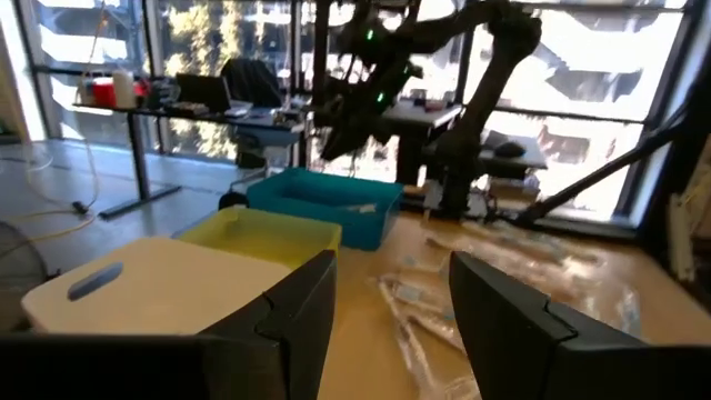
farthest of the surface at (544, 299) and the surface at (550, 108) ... the surface at (550, 108)
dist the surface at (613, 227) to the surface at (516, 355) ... 81.2 centimeters
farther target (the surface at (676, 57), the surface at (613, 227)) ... the surface at (676, 57)
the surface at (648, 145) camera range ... 61.4 centimeters
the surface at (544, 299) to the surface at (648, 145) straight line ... 72.1 centimeters
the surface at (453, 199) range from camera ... 74.3 centimeters
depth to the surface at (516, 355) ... 6.9 centimeters
